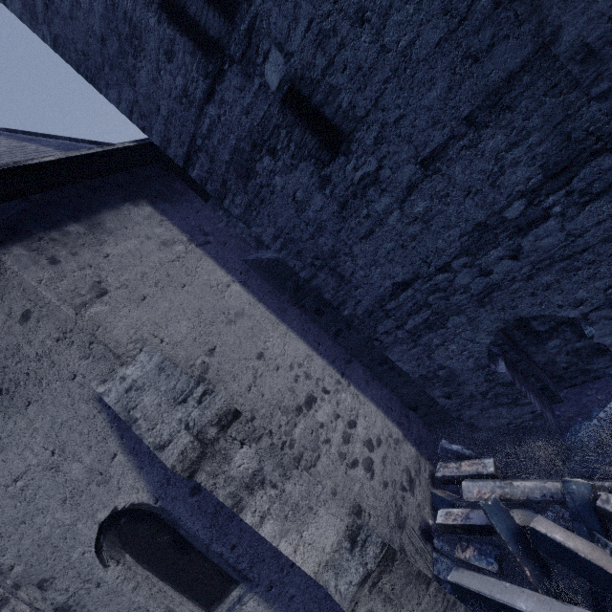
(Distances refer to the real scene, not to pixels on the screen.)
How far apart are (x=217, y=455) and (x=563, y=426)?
14.8 ft

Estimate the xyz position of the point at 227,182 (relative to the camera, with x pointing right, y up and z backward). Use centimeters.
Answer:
(-109, 172, -425)

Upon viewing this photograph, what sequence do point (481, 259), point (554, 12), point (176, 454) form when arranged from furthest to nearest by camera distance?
point (554, 12)
point (481, 259)
point (176, 454)

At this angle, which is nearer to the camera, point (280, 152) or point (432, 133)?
point (432, 133)

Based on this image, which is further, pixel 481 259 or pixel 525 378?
pixel 525 378

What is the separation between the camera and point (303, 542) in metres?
2.74

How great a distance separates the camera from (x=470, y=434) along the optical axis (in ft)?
17.1

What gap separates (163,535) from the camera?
3.76 metres

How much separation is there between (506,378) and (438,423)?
6.46 feet

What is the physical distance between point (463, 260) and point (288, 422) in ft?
9.93

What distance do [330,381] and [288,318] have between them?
1.24 m

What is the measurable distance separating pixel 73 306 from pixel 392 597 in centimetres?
428

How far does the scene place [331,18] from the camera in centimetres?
288

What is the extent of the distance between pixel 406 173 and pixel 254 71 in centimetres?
201

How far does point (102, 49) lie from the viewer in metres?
3.89

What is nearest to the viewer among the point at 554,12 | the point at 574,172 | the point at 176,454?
the point at 176,454

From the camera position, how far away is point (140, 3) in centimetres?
343

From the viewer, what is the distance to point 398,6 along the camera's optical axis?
8.74 feet

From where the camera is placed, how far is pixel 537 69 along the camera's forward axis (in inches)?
101

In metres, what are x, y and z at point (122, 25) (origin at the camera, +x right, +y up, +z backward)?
(-2.18, 3.33, -3.63)

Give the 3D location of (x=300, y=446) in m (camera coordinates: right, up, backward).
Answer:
(-0.07, -1.87, -4.08)

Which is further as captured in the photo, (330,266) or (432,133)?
(330,266)

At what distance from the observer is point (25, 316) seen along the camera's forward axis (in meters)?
3.28
